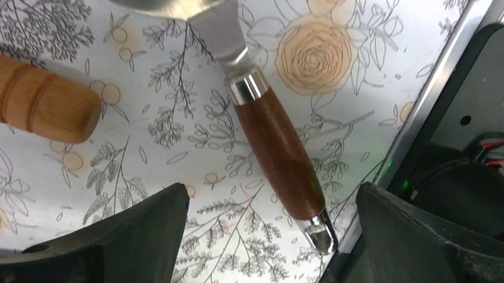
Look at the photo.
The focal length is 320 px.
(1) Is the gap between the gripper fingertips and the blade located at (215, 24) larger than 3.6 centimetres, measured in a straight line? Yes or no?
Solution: Yes.
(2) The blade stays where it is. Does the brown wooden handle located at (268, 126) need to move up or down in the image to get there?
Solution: Up.
